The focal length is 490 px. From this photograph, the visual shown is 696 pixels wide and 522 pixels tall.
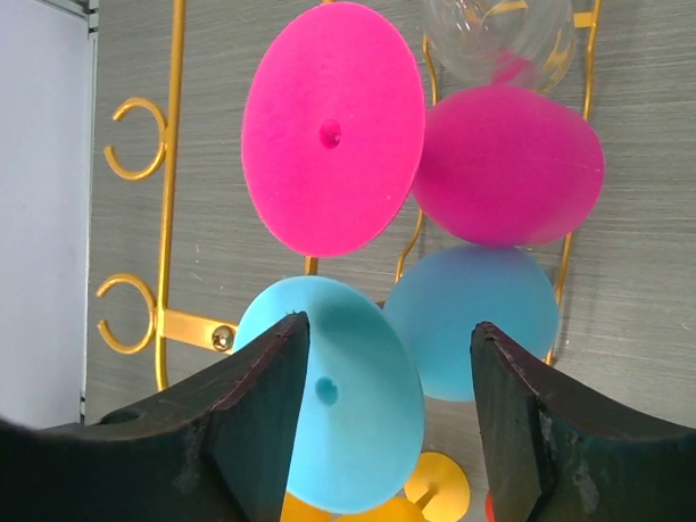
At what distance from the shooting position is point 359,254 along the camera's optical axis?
0.548 metres

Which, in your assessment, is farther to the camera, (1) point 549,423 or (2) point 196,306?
(2) point 196,306

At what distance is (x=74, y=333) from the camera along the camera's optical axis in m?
0.889

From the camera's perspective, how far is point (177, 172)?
0.704m

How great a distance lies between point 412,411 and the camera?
0.140 m

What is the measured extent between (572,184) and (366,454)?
162mm

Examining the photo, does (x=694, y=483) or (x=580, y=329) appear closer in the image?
(x=694, y=483)

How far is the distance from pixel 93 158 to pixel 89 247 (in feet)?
0.456

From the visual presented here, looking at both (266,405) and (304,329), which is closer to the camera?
(266,405)

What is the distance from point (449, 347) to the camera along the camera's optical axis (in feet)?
0.723

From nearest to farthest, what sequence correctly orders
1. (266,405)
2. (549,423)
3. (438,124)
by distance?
(549,423), (266,405), (438,124)

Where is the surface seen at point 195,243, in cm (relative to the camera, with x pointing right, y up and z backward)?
(-20.5, 2.3, -69.0)

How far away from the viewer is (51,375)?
34.36 inches

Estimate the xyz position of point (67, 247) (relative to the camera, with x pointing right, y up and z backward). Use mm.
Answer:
(-469, 23, -875)

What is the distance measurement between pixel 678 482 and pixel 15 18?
984 mm

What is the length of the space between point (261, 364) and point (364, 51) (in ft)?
0.303

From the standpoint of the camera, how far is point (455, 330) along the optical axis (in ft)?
0.731

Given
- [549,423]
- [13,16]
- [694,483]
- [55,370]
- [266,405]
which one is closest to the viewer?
[694,483]

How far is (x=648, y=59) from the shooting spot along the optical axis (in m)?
0.390

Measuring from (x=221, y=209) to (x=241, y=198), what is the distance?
0.039 m

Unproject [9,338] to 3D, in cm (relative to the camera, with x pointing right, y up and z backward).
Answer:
(-52.3, -12.1, -81.3)

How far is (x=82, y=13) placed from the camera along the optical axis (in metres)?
0.849

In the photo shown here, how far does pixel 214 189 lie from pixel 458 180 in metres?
0.511
